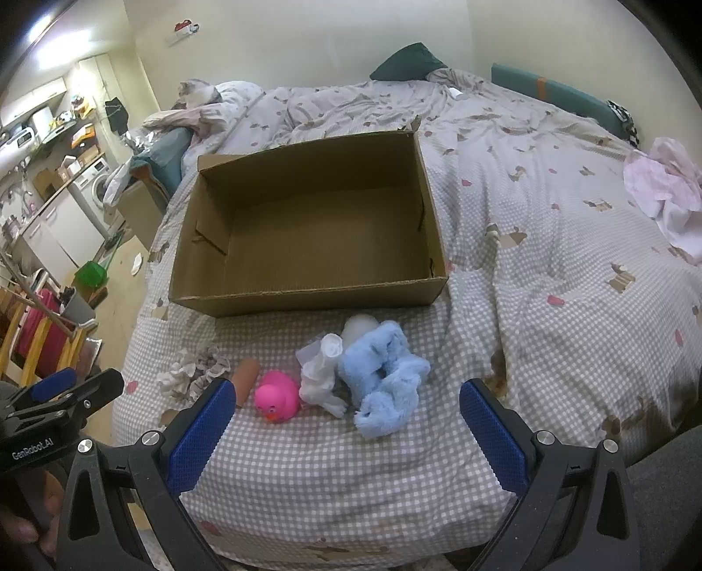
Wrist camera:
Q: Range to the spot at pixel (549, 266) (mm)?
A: roughly 286 millimetres
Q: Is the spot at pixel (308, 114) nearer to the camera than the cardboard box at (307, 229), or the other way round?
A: the cardboard box at (307, 229)
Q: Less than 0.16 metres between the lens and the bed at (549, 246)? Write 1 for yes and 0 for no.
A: 0
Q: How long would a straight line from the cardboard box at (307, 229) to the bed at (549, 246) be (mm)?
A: roughly 342 millimetres
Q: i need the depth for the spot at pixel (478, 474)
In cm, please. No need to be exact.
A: roughly 17 centimetres
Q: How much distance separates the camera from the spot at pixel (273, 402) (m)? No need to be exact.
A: roughly 0.22 metres
